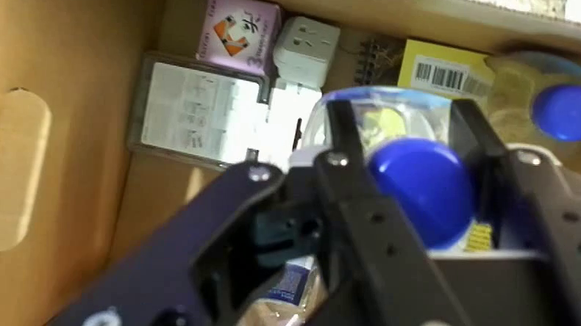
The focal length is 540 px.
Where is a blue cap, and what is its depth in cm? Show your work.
Pixel: (418, 169)
Edge pixels: (393, 141), (465, 230)
Size in pixels = sqrt((465 - 393)^2 + (230 - 141)^2) = 114 px
True size: about 2.9 cm
Distance = focal length * true size / size in pixels = 540 * 2.9 / 114 = 13.7 cm
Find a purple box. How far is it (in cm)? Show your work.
Pixel: (244, 20)
Edge pixels: (204, 25), (275, 41)
Size in pixels = sqrt((275 - 204)^2 + (41 - 25)^2) = 73 px
True size: about 6.2 cm
Distance = focal length * true size / size in pixels = 540 * 6.2 / 73 = 45.9 cm
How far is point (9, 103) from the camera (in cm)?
32.8
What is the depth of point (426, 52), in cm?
46.0
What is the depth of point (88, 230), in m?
0.47
